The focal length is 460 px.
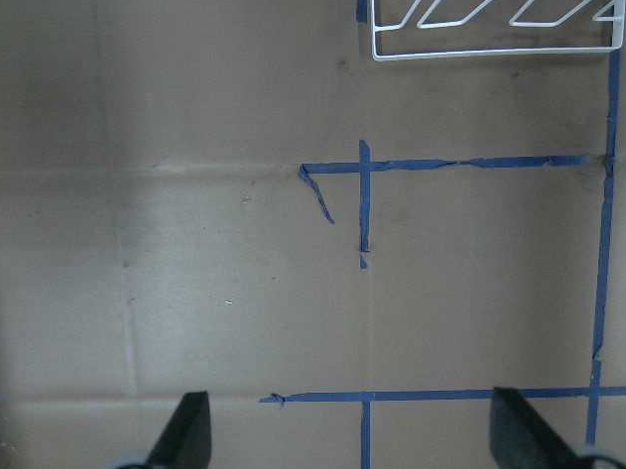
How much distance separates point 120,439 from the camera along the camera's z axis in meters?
0.499

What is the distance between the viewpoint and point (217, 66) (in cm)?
43.8

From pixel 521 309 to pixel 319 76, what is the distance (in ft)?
1.008

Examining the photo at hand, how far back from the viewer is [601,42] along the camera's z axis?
423mm

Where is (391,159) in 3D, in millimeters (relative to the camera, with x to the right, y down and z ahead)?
(76, -74, 446)

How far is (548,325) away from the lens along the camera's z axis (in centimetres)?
46.6

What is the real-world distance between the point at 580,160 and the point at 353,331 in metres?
0.279

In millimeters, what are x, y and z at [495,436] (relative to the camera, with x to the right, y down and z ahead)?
(57, 63, 142)

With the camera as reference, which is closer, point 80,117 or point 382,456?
point 80,117

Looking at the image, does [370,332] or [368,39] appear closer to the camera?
[368,39]

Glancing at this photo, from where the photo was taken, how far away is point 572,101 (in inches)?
17.05

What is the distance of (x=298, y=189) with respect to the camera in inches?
17.84

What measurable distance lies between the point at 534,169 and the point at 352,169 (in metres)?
0.176

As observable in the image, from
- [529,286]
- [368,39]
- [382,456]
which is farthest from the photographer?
[382,456]

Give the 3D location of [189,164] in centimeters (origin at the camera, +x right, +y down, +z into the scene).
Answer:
(-12.1, -6.9, 45.3)

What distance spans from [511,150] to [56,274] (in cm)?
47.3

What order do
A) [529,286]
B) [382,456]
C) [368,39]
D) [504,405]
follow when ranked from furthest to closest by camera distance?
[382,456]
[529,286]
[368,39]
[504,405]

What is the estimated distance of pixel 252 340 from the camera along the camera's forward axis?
1.567 feet

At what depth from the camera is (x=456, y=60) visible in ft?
1.412

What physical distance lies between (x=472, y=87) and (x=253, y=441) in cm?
42.6

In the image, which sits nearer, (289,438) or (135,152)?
(135,152)

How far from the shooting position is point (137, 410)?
0.493 m

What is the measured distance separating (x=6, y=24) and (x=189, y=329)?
1.136 feet
